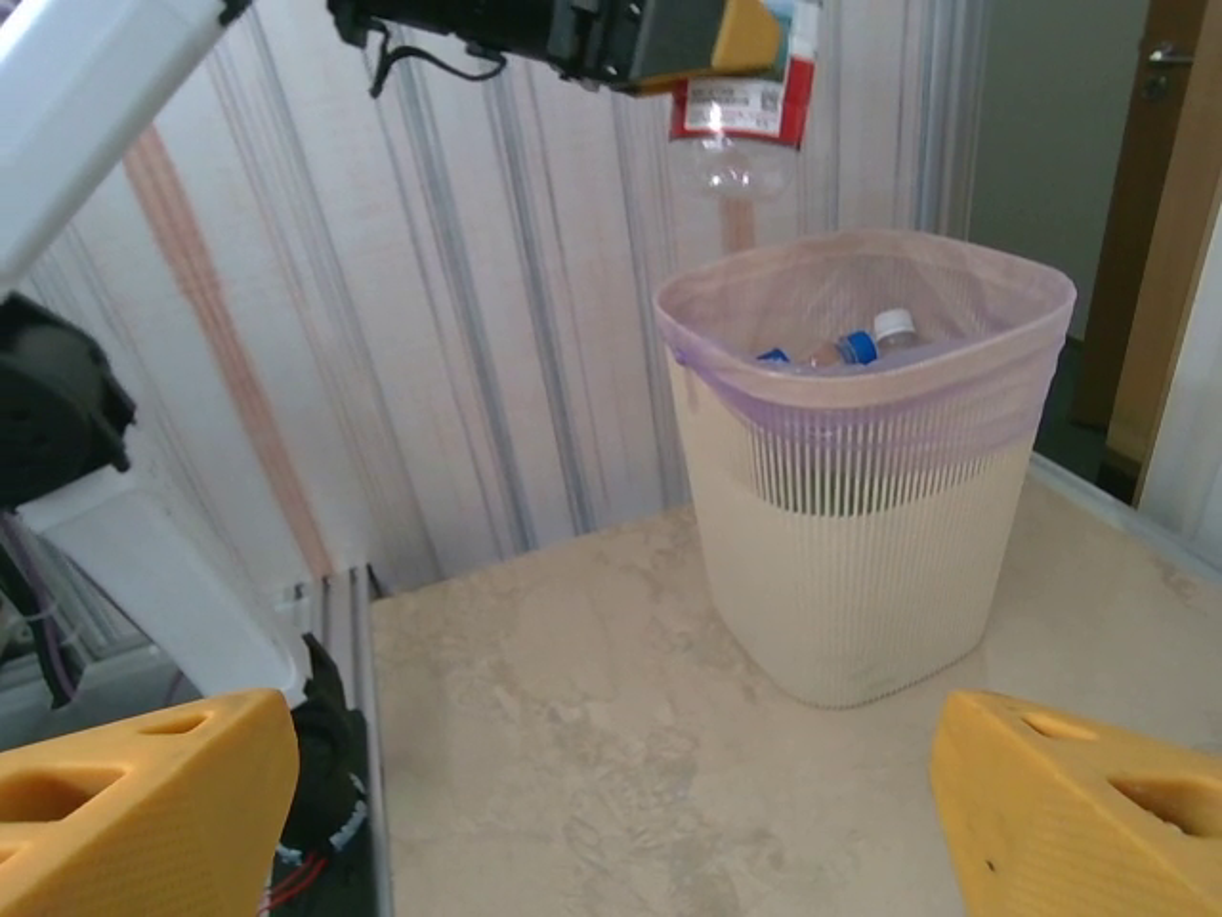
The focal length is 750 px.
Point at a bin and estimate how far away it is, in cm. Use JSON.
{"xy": [854, 488], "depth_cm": 47.0}
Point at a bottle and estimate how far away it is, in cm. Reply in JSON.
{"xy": [892, 325], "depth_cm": 62.2}
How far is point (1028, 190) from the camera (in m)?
2.447
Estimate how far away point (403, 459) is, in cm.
80.5
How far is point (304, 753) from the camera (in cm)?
49.0
